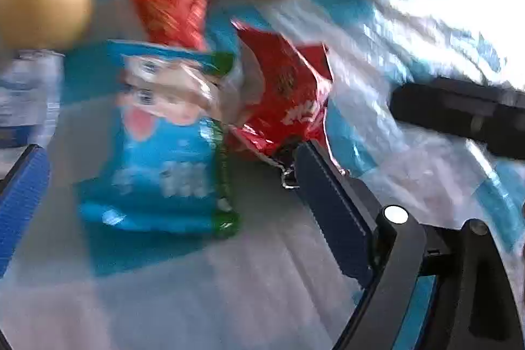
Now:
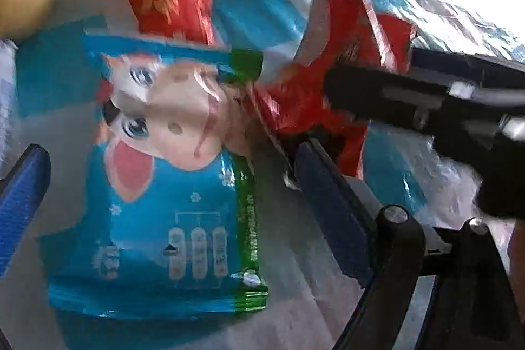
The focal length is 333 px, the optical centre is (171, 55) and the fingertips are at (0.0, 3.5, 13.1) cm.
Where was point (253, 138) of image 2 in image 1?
[226, 110]
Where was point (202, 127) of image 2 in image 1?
[190, 100]
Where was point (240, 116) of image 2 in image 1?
[217, 95]
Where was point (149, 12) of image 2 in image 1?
[156, 29]
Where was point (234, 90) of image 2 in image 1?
[213, 78]
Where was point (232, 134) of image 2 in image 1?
[210, 106]
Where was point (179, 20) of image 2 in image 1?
[177, 34]
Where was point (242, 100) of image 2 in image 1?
[219, 85]
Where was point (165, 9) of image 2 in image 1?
[168, 27]
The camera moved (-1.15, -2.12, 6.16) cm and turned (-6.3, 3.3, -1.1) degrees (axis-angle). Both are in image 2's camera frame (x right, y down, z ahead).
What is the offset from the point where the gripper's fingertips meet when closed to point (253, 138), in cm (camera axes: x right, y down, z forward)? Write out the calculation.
Same point in image 1: (226, 110)
Lens distortion: small
Without the rotation = (226, 110) rotated by (6.3, -3.3, 1.1) degrees = (205, 73)
Shift in y = 73 - 138 = -65 px
Pixels from centre = 73 - 55 = 18 px
Depth = (focal length * move down - pixels from centre * move ahead) / shift = (333 * (-2.12) - 18 * 6.16) / (-65) = (-705.96 - 110.88) / (-65) = -816.84 / (-65) = 12.6 cm
Right of the camera ~ 3.3 cm
Down from the camera ~ 3.3 cm
From the fingertips = (right, down, depth) - fingertips = (3.3, 3.3, 12.6) - (0.0, 3.5, 13.1) = (3.3, -0.2, -0.5) cm
Would the fingertips close on that exact spot? maybe
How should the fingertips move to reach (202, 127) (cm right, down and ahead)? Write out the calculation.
Same point in image 1: (190, 100)
Lens distortion: small
Without the rotation = (190, 100) rotated by (6.3, -3.3, 1.1) degrees = (170, 63)
Shift in y = 63 - 127 = -64 px
Pixels from centre = 63 - 55 = 8 px
Depth = (focal length * move down - pixels from centre * move ahead) / shift = (333 * (-2.12) - 8 * 6.16) / (-64) = (-705.96 - 49.28) / (-64) = -755.24 / (-64) = 11.8 cm
Right of the camera = (x - centre x) * depth / focal length = (202 - 171) * 11.8 / 333 = 1.1 cm
Down from the camera = (y - centre y) * depth / focal length = (127 - 55) * 11.8 / 333 = 2.6 cm
From the fingertips = (right, down, depth) - fingertips = (1.1, 2.6, 11.8) - (0.0, 3.5, 13.1) = (1.1, -0.9, -1.3) cm
Would the fingertips close on that exact spot? maybe
